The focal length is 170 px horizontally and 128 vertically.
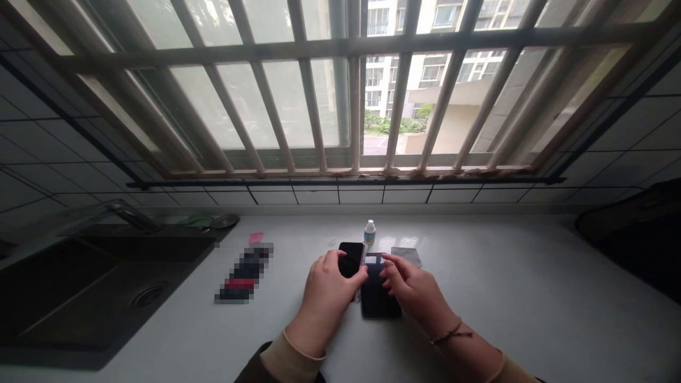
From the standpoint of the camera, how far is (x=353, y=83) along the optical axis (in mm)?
370

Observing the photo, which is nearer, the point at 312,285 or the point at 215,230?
the point at 312,285

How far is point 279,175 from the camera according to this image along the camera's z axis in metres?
0.546

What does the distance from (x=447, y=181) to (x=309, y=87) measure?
0.499m

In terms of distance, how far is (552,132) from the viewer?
1.462 ft

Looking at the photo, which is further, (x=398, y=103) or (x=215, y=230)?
(x=215, y=230)

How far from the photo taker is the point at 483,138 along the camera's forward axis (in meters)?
0.683

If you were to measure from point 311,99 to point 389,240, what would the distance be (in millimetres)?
537

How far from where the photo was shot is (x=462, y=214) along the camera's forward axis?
2.001 ft

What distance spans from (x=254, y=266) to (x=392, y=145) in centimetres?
55.9

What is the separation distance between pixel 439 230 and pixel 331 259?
0.382 meters

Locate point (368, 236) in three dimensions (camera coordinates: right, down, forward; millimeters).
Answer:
(67, 168, 488)

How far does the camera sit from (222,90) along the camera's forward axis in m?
0.385

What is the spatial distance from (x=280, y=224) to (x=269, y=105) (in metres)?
0.465

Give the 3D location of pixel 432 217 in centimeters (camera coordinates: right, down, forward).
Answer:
(30.0, 11.8, 59.0)

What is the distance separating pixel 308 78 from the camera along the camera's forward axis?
0.366 m

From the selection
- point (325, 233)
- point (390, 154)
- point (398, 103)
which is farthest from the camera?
point (325, 233)

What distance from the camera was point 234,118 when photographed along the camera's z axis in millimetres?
429

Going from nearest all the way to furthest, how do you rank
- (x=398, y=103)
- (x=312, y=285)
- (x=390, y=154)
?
(x=312, y=285)
(x=398, y=103)
(x=390, y=154)

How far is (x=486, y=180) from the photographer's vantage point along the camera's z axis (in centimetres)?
52.4

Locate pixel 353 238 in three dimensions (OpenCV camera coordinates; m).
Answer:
(0.024, 0.189, 0.520)

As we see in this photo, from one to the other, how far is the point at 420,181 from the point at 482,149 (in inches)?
15.34

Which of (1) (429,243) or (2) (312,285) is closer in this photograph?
(2) (312,285)
